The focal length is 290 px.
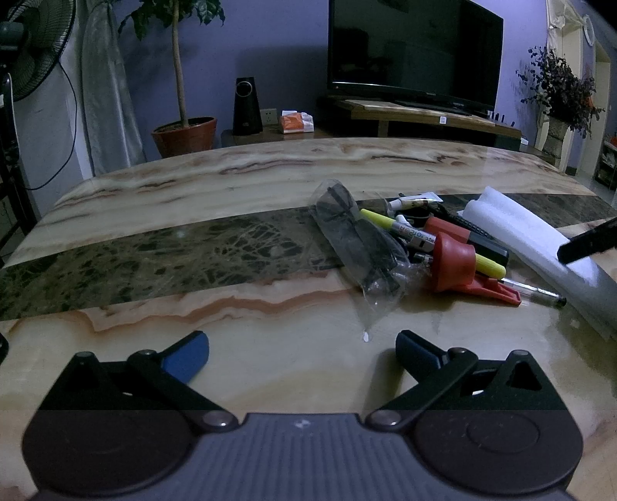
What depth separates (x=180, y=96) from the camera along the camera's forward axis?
0.816m

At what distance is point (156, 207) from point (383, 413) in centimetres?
32.0

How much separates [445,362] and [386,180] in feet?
0.988

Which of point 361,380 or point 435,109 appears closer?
point 361,380

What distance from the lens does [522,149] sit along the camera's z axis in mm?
1328

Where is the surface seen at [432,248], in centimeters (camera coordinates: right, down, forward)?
(9.7, -1.3, 20.3)

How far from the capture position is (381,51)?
0.937 meters

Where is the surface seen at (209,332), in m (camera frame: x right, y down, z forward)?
(-0.057, 0.040, 0.163)

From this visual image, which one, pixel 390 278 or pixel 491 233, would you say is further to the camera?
pixel 491 233

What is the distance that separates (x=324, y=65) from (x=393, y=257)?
1403 mm

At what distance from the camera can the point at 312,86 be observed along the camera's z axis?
122.5 cm

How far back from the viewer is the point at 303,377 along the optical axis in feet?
0.463

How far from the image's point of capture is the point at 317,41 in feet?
3.592

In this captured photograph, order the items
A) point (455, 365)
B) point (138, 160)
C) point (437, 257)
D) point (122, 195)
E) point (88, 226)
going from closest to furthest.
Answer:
1. point (455, 365)
2. point (437, 257)
3. point (88, 226)
4. point (122, 195)
5. point (138, 160)

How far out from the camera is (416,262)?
20.3cm

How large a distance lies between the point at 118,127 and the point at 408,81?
1224 mm

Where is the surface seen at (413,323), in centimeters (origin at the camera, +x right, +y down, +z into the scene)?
(6.9, 3.6, 16.8)

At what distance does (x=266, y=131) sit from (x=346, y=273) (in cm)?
109.4

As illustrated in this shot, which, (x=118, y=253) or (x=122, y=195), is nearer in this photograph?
(x=118, y=253)

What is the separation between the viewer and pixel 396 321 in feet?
0.558

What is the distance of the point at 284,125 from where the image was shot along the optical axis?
1.055 m

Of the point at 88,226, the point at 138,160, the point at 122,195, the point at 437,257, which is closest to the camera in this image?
the point at 437,257

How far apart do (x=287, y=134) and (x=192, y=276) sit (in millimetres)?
1015
